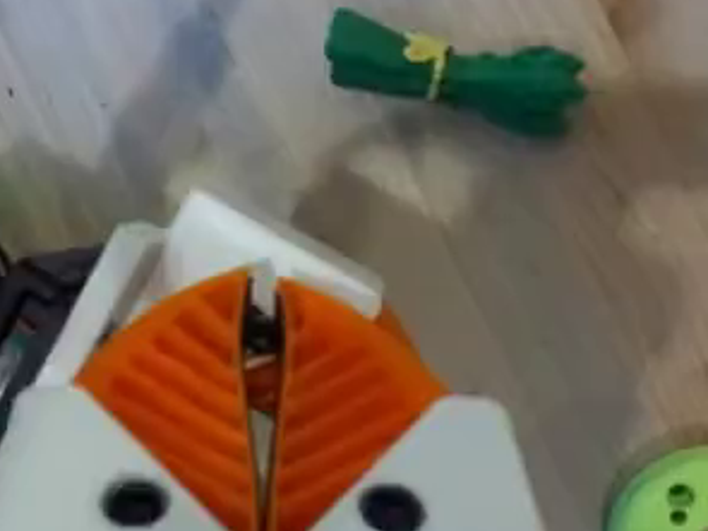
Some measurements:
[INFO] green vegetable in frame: 1
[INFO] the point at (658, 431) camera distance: 35.0 centimeters
